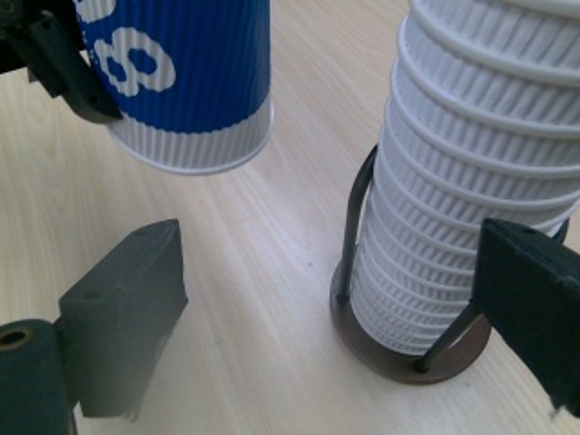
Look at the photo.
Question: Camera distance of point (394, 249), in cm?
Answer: 17.4 cm

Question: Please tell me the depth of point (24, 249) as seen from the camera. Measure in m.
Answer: 0.314 m

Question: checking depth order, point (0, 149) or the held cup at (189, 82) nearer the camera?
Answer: The held cup at (189, 82)

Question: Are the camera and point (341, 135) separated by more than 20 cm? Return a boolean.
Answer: True

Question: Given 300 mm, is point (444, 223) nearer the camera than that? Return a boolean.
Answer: True

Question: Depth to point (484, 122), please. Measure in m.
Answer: 0.106 m

